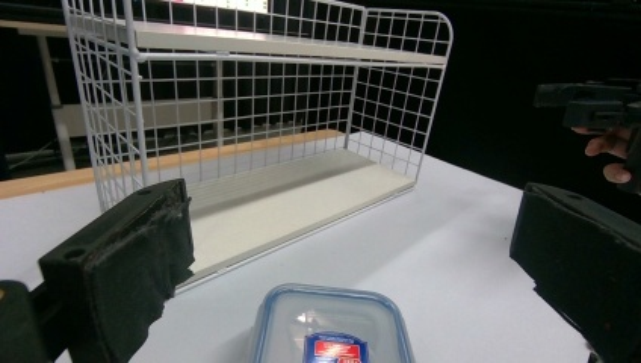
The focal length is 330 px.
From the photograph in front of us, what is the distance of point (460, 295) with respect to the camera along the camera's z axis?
0.315m

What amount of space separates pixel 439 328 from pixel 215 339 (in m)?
0.181

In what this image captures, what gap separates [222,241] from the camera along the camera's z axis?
324 millimetres

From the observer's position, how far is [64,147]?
1.493 m

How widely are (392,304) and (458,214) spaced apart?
287mm

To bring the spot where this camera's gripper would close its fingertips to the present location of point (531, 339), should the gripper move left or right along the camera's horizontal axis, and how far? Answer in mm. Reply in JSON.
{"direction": "right", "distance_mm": 169}

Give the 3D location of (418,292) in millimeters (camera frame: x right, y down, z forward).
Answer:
(93, 106, 312)

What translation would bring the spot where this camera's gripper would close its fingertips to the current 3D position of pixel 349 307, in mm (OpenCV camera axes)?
(10, 76, 105)

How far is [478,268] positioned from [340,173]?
23.5 centimetres

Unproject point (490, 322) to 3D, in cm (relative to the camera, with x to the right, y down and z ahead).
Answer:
(15.0, 12.5, 28.8)

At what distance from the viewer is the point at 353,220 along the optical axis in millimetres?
418

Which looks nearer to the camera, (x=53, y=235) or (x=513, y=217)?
(x=53, y=235)

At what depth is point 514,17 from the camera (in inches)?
29.53

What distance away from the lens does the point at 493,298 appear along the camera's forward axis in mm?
316

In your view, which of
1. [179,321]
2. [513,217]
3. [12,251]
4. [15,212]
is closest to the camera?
[179,321]

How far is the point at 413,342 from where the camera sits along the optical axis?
10.22 inches

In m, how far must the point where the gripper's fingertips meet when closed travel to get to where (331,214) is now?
0.288

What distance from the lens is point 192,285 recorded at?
28.2 cm

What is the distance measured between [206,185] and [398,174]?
0.975 feet

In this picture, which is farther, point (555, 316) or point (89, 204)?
point (89, 204)

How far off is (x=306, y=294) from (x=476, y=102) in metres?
0.777

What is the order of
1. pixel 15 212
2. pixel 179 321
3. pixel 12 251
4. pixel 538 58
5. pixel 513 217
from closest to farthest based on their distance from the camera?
pixel 179 321 < pixel 12 251 < pixel 15 212 < pixel 513 217 < pixel 538 58

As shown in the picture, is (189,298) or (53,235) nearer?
(189,298)

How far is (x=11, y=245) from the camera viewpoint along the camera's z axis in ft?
0.983

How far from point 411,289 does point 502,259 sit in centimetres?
14.0

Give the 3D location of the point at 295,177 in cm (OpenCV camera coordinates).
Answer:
(-3.6, -0.6, 47.6)

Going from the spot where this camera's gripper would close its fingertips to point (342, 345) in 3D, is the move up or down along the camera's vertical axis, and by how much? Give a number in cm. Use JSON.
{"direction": "down", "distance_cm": 8.7}
